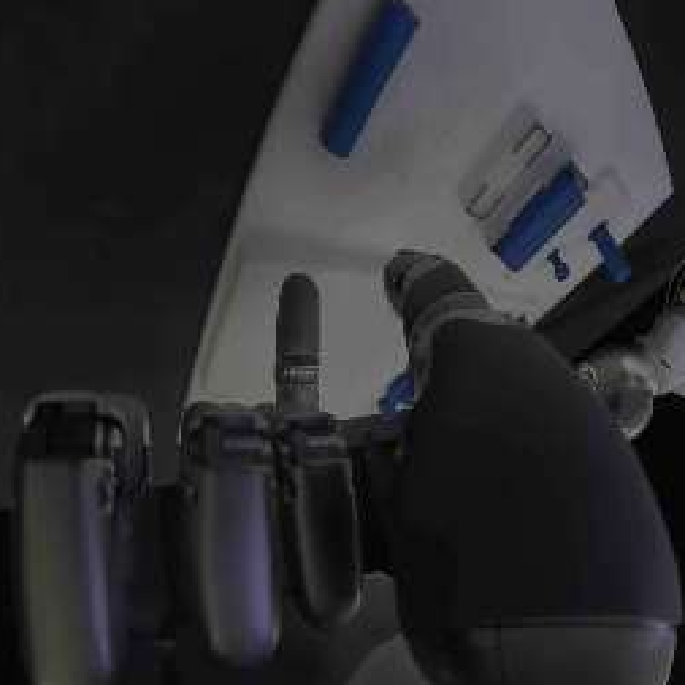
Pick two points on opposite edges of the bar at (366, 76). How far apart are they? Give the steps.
True size ≈ 5.0 cm
Endpoints: (330, 150), (404, 2)
Size in pixels = √((404 − 330)² + (150 − 2)²) = 165 px
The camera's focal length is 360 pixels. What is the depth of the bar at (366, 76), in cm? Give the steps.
Depth = focal length × true size ÷ size in pixels = 360 × 5.0 ÷ 165 = 10.9 cm
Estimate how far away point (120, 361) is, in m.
0.193
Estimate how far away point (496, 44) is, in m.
0.125
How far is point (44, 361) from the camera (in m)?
0.164
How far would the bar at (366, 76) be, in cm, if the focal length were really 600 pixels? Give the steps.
Depth = focal length × true size ÷ size in pixels = 600 × 5.0 ÷ 165 = 18.2 cm
